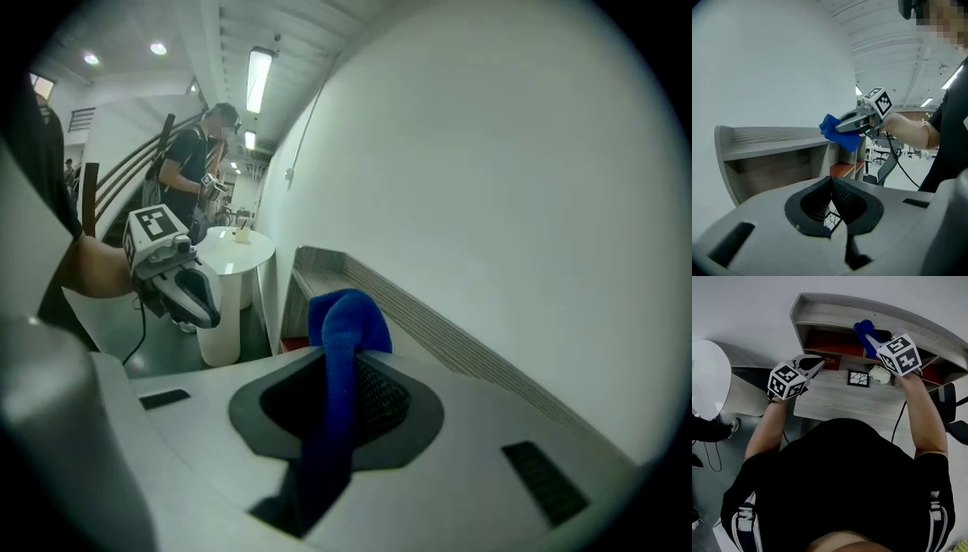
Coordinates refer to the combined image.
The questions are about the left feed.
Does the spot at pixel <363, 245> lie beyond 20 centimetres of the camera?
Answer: yes
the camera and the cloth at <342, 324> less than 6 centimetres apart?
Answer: no
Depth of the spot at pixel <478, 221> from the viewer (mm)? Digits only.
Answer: 182
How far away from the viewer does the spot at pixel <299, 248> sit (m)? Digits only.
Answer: 0.350
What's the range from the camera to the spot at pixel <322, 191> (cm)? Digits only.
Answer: 62.3
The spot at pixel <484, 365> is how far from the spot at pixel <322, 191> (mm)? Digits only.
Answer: 701
